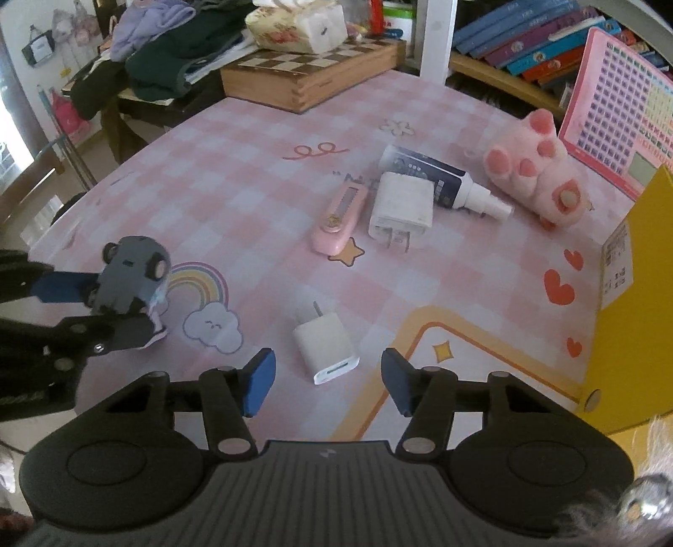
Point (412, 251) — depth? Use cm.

Approximately 22.3 cm.

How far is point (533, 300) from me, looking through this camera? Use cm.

Its depth is about 19.8 cm.

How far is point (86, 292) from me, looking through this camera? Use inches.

I'd estimate 5.7 in.

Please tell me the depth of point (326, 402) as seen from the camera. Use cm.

Roughly 16.8 cm.

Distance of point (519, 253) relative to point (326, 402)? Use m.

I get 0.189 m.

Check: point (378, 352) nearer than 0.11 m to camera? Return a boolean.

False

